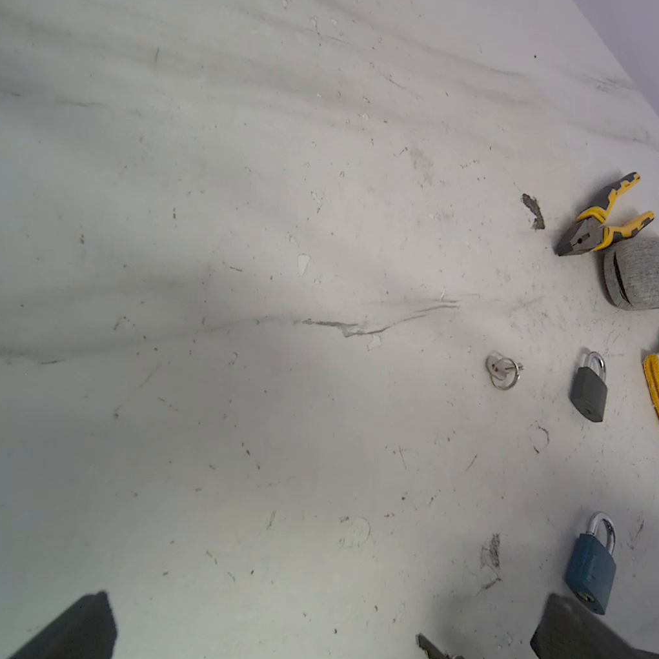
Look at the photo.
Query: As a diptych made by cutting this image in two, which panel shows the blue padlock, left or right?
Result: Right.
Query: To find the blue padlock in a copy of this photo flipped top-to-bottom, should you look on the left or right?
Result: Right.
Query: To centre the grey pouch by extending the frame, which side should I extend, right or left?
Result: Right.
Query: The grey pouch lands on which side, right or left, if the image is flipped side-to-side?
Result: Left.
